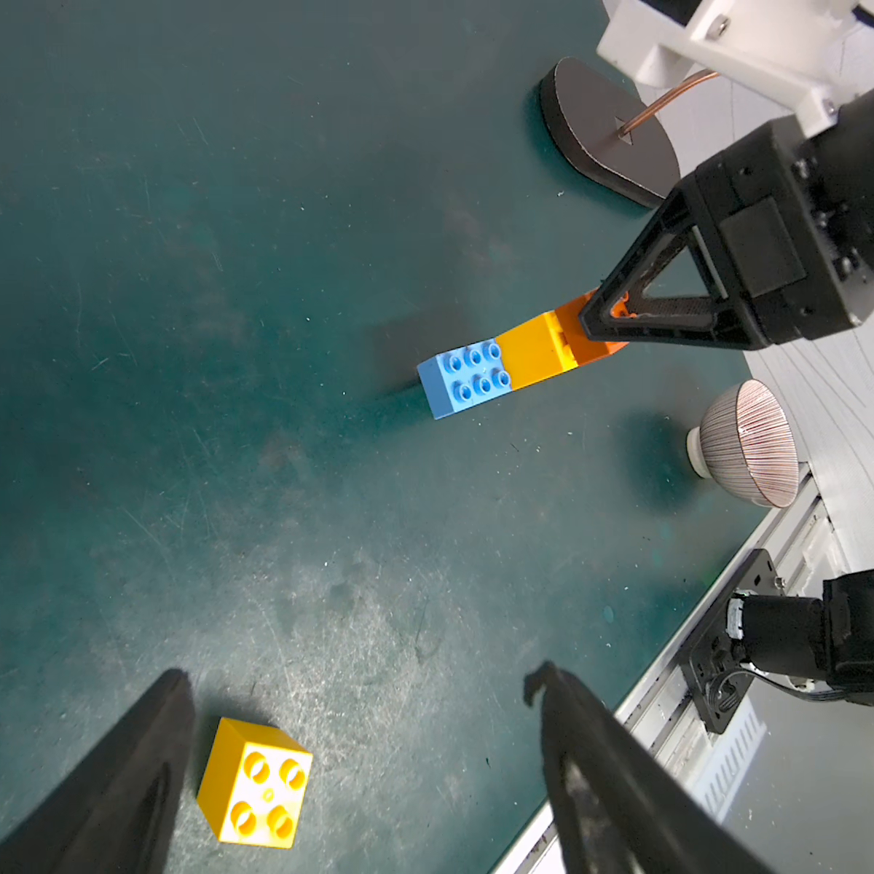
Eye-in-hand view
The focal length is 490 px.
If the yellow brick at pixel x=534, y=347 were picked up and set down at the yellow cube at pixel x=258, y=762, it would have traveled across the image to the left.
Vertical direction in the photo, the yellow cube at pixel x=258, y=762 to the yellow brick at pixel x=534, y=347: up.
